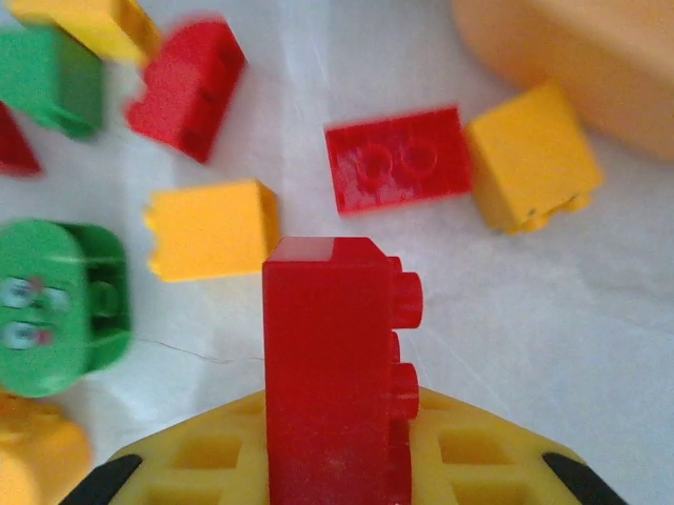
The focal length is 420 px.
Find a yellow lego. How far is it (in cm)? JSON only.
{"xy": [537, 170], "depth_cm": 13.5}
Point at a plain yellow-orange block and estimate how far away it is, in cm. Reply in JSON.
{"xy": [116, 28], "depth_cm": 14.7}
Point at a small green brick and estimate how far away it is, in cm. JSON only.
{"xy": [50, 74], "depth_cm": 14.3}
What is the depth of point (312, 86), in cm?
17.0
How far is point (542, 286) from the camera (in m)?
0.166
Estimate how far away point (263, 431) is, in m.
0.069
